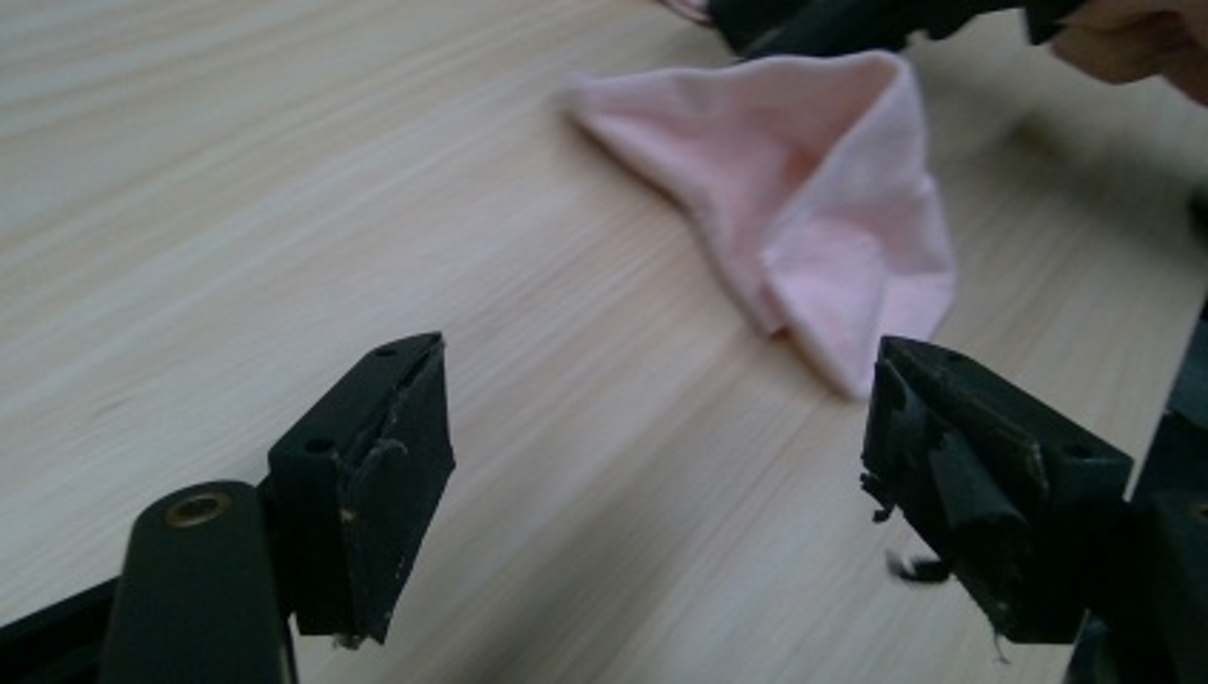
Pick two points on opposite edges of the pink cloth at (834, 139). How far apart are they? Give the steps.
True span ≈ 7.0 cm
Edge pixels: (710, 249), (911, 72)
Apparent span = sqrt((911 - 710)^2 + (249 - 72)^2) = 268 px
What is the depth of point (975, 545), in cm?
7.3
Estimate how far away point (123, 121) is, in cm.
14.7
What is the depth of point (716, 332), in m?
0.161
